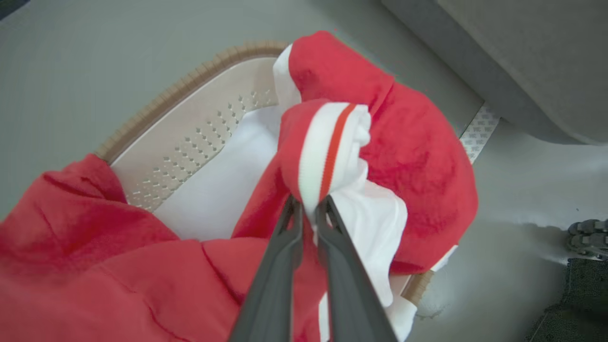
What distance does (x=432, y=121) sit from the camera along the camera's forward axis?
6.06 inches

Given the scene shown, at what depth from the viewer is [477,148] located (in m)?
0.380

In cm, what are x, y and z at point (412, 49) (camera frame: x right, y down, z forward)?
(18.4, -22.7, 38.9)

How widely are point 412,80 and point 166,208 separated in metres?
0.408

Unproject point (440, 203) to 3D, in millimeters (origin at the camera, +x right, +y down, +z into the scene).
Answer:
(88, 14, 149)

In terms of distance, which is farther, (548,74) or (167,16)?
(167,16)

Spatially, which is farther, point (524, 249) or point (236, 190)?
point (524, 249)

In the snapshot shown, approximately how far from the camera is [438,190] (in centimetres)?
14.9

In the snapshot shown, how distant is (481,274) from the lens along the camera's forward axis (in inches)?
13.89

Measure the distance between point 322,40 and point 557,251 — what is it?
0.508 meters

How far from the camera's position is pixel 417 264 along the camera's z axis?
0.159 meters

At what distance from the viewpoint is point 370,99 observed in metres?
0.157

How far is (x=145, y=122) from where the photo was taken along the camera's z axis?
0.175m

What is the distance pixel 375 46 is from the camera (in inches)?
15.08

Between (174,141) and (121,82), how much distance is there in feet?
0.689

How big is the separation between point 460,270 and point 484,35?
1.067ft

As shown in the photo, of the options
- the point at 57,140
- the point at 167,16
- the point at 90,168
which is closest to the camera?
the point at 90,168

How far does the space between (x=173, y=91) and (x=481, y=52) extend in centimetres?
36.1

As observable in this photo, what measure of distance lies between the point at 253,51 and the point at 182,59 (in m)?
0.209

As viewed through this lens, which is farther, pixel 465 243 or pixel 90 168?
pixel 465 243

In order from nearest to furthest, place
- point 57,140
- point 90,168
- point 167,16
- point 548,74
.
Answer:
point 90,168, point 548,74, point 57,140, point 167,16

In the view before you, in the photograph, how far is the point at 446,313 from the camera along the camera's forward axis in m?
0.338

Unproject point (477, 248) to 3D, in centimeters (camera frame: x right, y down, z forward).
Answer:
(27.3, 10.5, 35.8)
